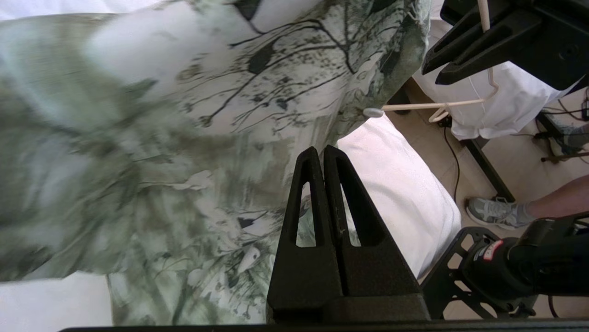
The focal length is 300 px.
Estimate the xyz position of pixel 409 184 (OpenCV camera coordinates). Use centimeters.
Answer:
(22.1, 2.7, 57.5)

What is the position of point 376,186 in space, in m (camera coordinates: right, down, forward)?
(0.152, 0.029, 0.552)

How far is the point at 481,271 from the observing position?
47.5 cm

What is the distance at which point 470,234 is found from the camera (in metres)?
0.558

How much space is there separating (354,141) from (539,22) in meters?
0.367

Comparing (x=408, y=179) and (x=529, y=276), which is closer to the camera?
(x=529, y=276)

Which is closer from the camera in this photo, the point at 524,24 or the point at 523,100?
the point at 524,24

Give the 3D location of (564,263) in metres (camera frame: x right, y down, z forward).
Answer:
(0.326, 0.113, 0.357)

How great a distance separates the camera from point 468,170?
1452mm

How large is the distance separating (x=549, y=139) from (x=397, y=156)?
1721 mm

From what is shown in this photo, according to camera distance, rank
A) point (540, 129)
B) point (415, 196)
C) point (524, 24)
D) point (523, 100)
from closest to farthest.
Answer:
1. point (524, 24)
2. point (415, 196)
3. point (523, 100)
4. point (540, 129)

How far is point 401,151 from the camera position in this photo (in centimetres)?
60.6

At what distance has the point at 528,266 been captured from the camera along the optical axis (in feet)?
1.315

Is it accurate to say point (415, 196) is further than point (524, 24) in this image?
Yes

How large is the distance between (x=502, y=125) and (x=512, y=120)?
0.035 m

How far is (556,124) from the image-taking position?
168.3cm

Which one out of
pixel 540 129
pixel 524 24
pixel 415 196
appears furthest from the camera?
pixel 540 129

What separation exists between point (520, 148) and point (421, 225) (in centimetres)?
152.4

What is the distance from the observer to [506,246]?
0.445m

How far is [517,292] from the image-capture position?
0.426m

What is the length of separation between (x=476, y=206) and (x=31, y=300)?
151.8 centimetres

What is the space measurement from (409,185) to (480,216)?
3.320 ft

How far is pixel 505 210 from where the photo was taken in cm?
132.1
